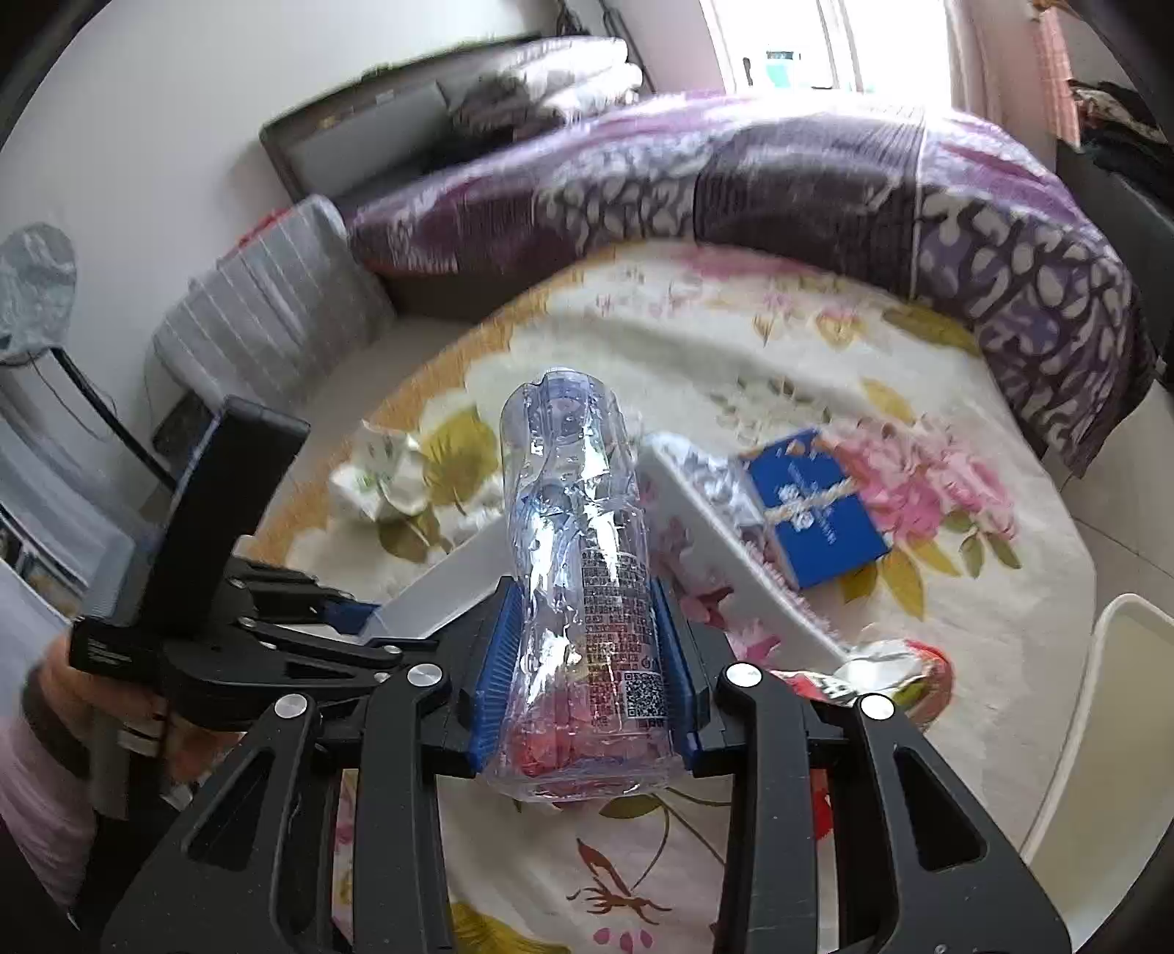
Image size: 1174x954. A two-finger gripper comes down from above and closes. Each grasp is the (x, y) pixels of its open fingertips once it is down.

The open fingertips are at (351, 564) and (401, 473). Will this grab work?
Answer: No

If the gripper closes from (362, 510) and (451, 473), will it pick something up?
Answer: No

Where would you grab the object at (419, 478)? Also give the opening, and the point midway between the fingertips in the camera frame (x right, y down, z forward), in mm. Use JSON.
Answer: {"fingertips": [[375, 536], [425, 448]], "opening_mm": 86, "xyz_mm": [-146, 9, 333]}

